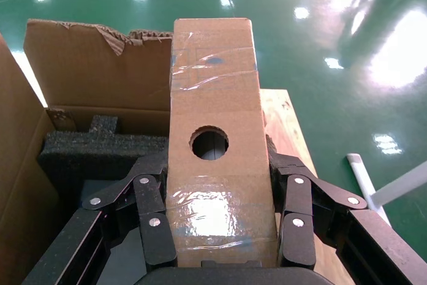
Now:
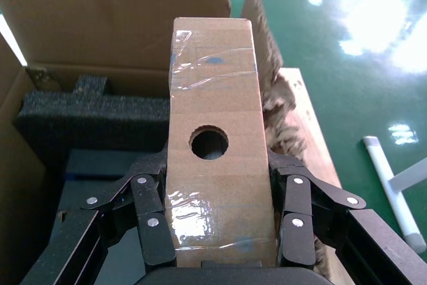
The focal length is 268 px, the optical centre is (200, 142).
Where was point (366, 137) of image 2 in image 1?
[349, 154]
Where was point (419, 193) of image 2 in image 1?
[398, 207]
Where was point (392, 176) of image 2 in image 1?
[374, 192]
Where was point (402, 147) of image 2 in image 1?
[382, 163]
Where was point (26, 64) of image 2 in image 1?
[47, 106]
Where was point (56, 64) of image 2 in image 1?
[73, 105]
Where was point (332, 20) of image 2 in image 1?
[317, 42]
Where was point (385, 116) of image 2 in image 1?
[367, 133]
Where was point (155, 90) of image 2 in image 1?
[159, 129]
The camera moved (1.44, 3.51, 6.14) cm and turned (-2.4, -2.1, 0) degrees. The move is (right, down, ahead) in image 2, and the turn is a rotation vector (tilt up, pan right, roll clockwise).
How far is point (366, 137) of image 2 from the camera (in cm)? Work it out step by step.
Match in image 1: (349, 154)
Lens distortion: small
Without the rotation = (349, 154) rotated by (2.4, 2.1, 0) degrees = (362, 143)
Parallax in y = 143 − 137 = 6 px, too small to triangulate
Depth ≈ 146.4 cm
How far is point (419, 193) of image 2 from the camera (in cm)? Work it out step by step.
Match in image 1: (398, 207)
Lens distortion: small
Without the rotation = (398, 207) rotated by (2.4, 2.1, 0) degrees = (412, 197)
Parallax in x = 412 − 419 = -7 px, too small to triangulate
Depth ≈ 132.1 cm
